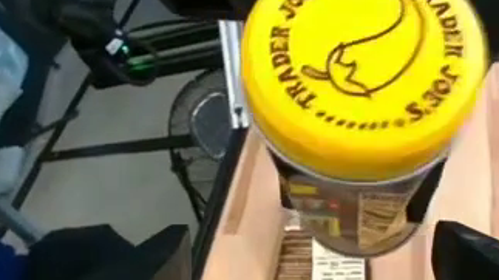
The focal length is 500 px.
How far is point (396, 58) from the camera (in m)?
0.09
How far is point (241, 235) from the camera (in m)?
0.44
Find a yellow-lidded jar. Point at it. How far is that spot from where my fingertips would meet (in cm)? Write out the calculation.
Where the fingertips would meet: pixel (324, 251), depth ≈ 10.9 cm
Yellow-lidded jar: pixel (365, 47), depth ≈ 9.5 cm
Ahead = object depth - fingertip depth = 9.5 - 10.9 = -1.4 cm
Right of the fingertips ≈ 0.6 cm
Down from the fingertips ≈ -4.1 cm
Straight-line distance = √(ahead² + right² + down²) = √((-1.4)² + 0.6² + (-4.1)²) = 4.4 cm
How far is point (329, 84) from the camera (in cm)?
9.3
